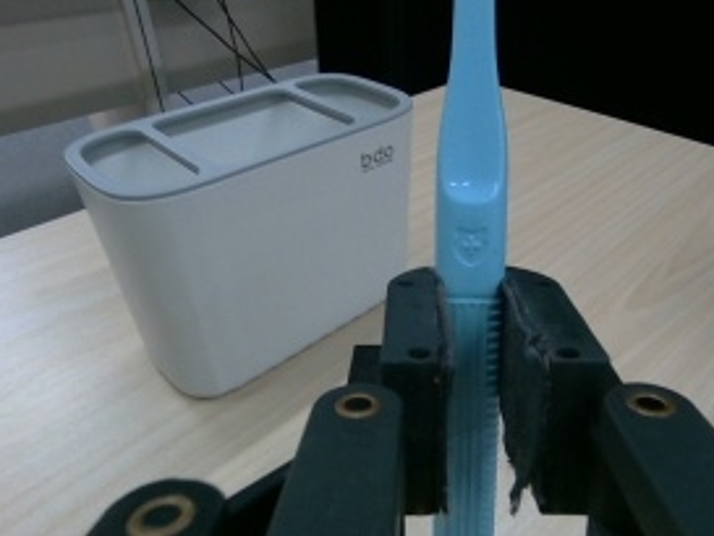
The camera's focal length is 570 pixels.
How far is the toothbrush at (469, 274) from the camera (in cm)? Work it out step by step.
Actual size ≈ 1.1 cm
Edges: (437, 274), (502, 274)
Size in the image = 502 - 437 = 65 px
Depth = focal length * actual size / size in the image = 570 * 1.1 / 65 = 9.6 cm
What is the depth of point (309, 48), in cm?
166.3
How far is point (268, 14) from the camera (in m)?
1.531
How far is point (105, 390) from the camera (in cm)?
27.2
